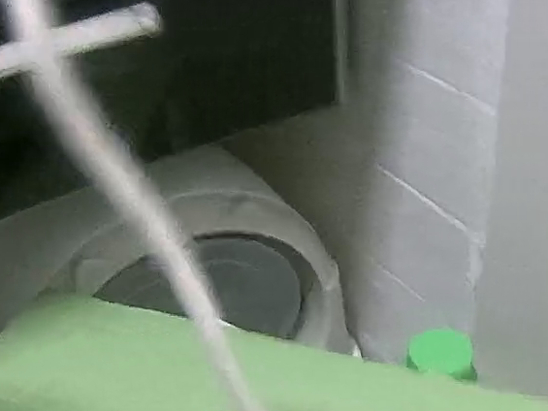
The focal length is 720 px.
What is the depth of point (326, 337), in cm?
67.2
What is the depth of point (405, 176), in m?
0.555
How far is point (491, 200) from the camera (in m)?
0.477
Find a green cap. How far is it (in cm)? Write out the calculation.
Location: (440, 352)
Endpoints: (408, 344), (473, 358)
Apparent size = sqrt((473 - 408)**2 + (358 - 344)**2) = 66 px
True size ~ 4.7 cm
Depth = focal length * true size / apparent size = 720 * 4.7 / 66 = 51.3 cm
